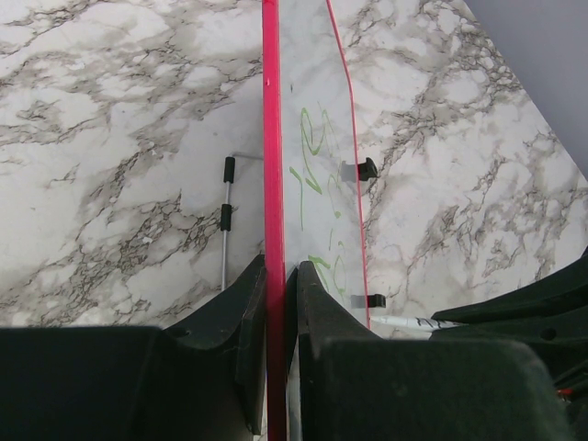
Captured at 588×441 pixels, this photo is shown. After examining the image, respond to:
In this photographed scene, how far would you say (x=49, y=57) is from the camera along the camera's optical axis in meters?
0.33

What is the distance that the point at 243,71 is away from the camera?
0.41m

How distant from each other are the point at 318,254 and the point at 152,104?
0.896 ft

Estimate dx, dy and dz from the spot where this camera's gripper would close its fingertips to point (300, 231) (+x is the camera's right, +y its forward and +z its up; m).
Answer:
(0.008, 0.005, 0.016)

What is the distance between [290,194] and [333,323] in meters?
0.07

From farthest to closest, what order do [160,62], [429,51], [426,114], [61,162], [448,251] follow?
[429,51] > [426,114] > [448,251] > [160,62] > [61,162]

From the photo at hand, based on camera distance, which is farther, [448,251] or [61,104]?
[448,251]

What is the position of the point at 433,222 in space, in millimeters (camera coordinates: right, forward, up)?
(178, 467, 3)

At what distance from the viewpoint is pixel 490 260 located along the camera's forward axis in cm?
49.2

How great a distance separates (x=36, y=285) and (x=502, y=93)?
0.68 m

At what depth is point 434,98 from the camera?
52.2cm

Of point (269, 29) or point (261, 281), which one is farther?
point (269, 29)

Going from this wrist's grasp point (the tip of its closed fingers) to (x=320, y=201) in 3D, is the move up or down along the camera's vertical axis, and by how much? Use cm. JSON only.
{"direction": "up", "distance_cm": 3.1}

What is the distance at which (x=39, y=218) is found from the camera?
0.981ft

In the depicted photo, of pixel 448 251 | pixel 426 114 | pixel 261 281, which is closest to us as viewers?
pixel 261 281

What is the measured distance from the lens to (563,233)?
0.57m

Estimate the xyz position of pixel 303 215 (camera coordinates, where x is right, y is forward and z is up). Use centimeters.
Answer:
(0.3, 16.0, 0.4)

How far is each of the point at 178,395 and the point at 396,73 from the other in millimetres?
536

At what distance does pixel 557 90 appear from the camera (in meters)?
0.61

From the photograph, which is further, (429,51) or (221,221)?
(429,51)

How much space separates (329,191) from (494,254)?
0.38 meters

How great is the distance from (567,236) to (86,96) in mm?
689

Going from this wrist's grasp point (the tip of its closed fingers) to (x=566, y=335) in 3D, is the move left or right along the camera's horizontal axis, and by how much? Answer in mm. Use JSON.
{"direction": "right", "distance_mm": 168}

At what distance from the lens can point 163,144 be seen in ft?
1.16

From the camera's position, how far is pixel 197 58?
389 millimetres

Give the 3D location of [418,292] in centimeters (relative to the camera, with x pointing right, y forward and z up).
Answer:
(14.7, 43.3, -8.2)

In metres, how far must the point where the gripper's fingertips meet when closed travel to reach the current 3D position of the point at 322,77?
0.15
